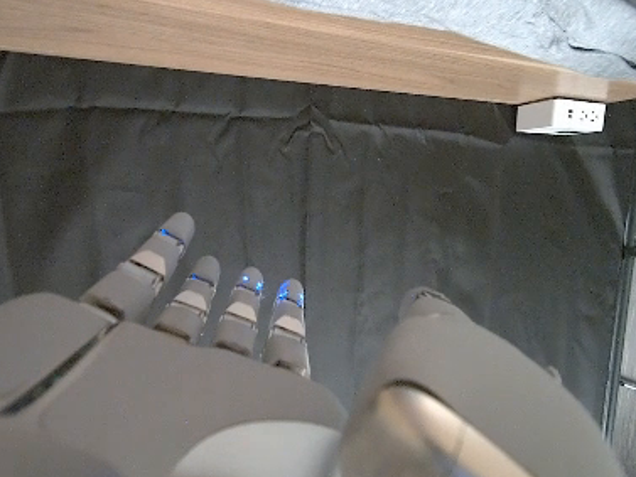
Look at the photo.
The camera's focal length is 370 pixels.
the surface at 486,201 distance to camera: 0.752 m.
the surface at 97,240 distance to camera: 0.421 m.
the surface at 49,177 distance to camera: 0.392 m.
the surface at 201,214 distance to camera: 0.480 m.
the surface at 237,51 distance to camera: 0.411 m.
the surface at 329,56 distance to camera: 0.446 m.
